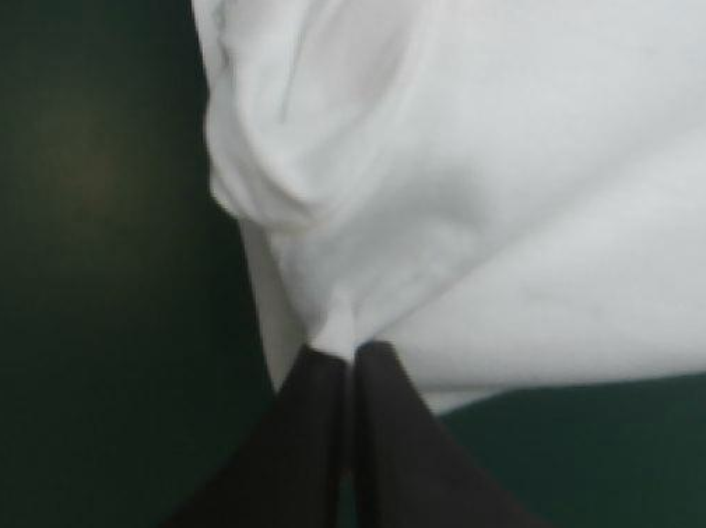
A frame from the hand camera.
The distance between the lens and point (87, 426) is 18.0 centimeters.
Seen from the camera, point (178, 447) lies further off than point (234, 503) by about 10.9 centimeters.
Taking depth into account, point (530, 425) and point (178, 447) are 8.9 centimeters apart.
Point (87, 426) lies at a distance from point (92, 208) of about 5.8 centimeters.
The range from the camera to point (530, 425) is 17.5 centimeters.
